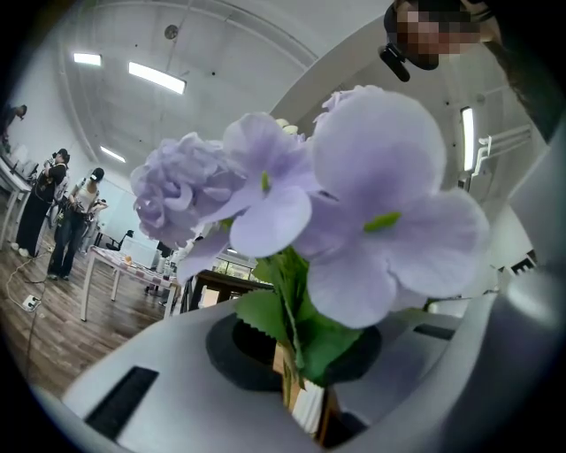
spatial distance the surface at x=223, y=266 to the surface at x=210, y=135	6.51 m
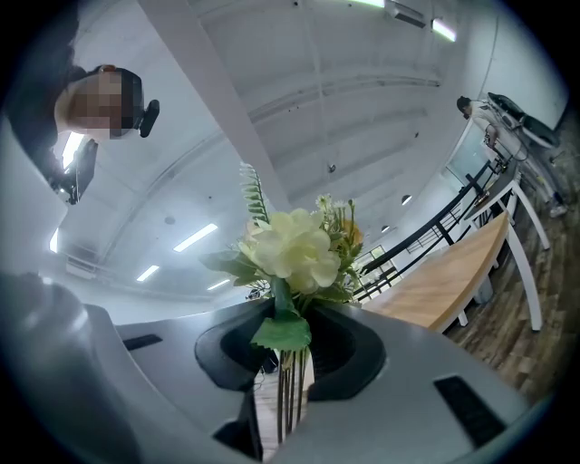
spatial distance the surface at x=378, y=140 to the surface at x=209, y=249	6.20 m
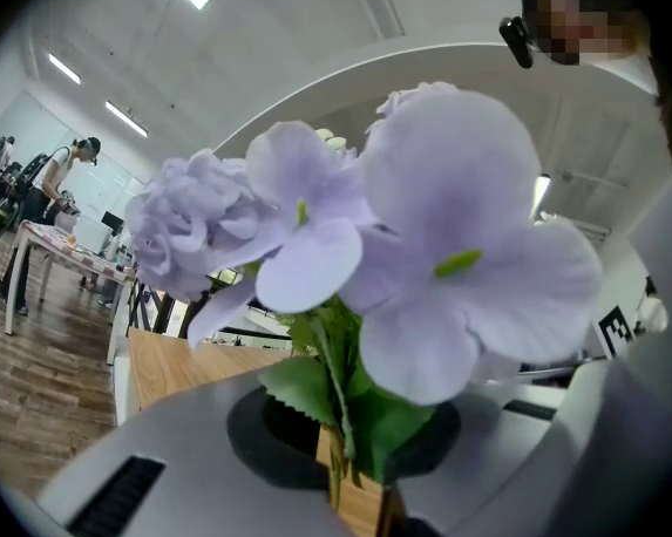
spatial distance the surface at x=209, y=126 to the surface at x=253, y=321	7.59 m
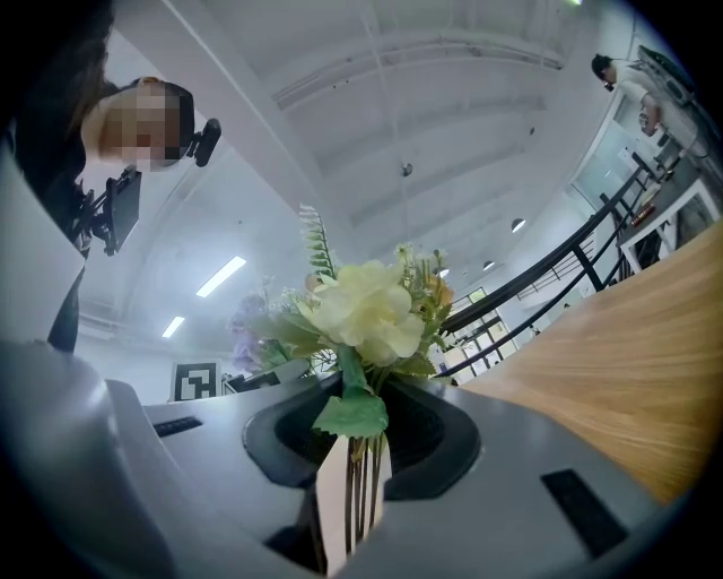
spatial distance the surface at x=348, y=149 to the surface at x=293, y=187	1.71 m
